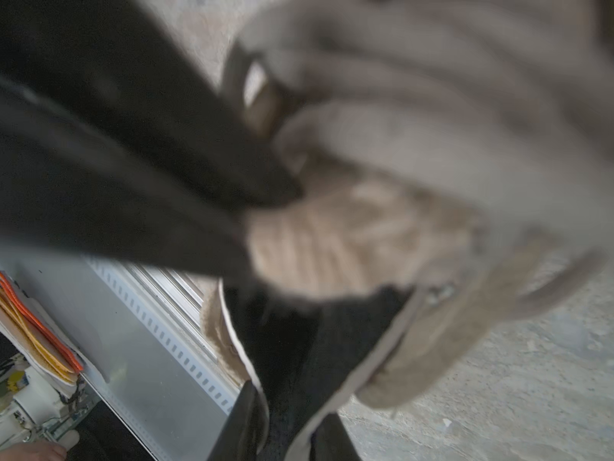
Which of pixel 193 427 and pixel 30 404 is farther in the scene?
pixel 30 404

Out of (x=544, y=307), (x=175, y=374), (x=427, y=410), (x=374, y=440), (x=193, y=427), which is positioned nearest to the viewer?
(x=544, y=307)

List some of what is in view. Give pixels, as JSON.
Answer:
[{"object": "shoe", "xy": [363, 231]}, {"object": "insole", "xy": [323, 350]}]

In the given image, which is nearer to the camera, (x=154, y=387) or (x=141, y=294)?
(x=141, y=294)

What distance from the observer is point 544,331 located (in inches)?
5.54

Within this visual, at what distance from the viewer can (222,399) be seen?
0.969 feet

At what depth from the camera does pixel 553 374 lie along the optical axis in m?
0.146

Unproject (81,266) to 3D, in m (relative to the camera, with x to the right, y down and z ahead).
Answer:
(-0.311, 0.045, 0.324)

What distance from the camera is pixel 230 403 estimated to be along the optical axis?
11.48 inches

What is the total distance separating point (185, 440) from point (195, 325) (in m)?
0.265

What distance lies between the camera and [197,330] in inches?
10.63

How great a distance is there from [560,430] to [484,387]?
39 millimetres

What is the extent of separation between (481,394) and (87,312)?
0.502 metres

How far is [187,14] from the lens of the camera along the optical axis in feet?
0.512

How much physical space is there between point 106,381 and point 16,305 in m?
0.215

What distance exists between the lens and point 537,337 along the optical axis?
0.143 m

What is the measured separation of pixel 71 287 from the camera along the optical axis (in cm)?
36.6

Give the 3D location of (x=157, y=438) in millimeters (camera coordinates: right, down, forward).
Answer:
(-283, 367, 444)
